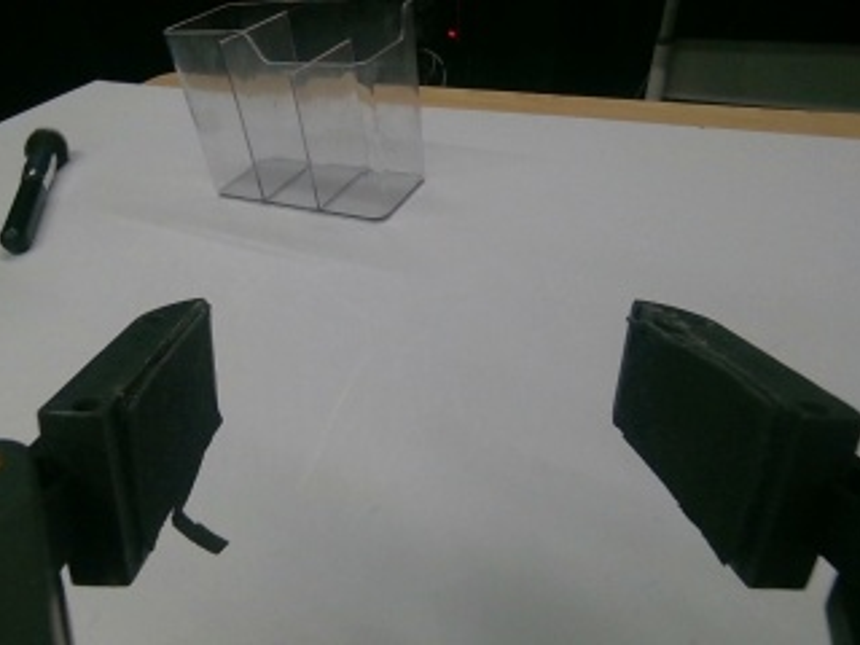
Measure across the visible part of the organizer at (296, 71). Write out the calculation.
Actual size ≈ 13.2 cm
Edges: (193, 113), (419, 109)
Size in pixels = √((419 - 193)² + (113 - 109)²) = 226 px
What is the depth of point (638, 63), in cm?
148.8
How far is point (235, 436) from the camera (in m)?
0.220
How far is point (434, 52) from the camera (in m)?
1.857
